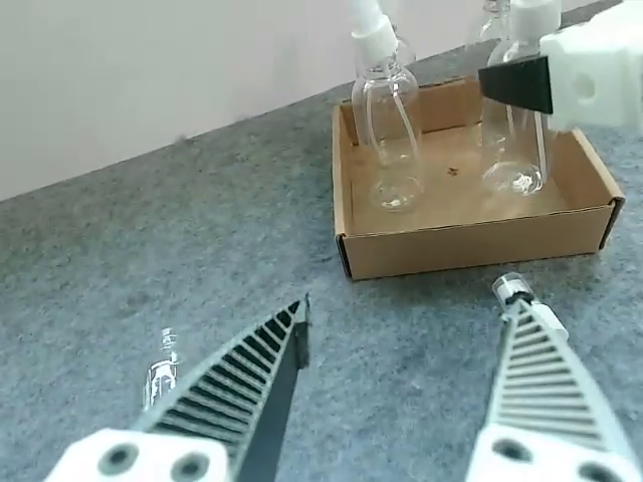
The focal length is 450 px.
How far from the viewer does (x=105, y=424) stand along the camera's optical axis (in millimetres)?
253

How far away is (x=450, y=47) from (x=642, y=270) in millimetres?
310

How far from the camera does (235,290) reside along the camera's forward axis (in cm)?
30.2

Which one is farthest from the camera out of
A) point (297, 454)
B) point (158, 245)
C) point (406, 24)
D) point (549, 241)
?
point (406, 24)

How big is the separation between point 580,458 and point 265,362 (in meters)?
0.07

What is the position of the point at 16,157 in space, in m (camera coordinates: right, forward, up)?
(-0.288, 0.428, 0.079)

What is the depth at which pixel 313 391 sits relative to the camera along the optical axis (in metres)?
0.24

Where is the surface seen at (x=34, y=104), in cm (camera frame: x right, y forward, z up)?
(-25.6, 40.5, 12.1)

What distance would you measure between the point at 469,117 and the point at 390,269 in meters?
0.17

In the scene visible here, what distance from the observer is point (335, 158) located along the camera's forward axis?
311 mm

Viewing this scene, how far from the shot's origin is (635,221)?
273mm

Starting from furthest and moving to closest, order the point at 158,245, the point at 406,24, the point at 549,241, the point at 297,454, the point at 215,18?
the point at 406,24 > the point at 215,18 > the point at 158,245 > the point at 549,241 > the point at 297,454

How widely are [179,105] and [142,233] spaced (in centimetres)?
14.4

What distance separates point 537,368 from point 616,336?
171mm

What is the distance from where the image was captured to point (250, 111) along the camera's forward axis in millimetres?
458

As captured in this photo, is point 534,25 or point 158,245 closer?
point 534,25

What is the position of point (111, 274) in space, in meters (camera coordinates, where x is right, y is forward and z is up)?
(-0.156, 0.338, -0.025)

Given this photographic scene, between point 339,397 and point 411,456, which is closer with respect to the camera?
point 411,456

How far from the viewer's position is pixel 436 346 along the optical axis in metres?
0.24

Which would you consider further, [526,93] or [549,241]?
[549,241]

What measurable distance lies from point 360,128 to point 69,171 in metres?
0.32

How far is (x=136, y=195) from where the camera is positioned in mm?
403

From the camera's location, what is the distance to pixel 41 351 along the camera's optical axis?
0.30 m
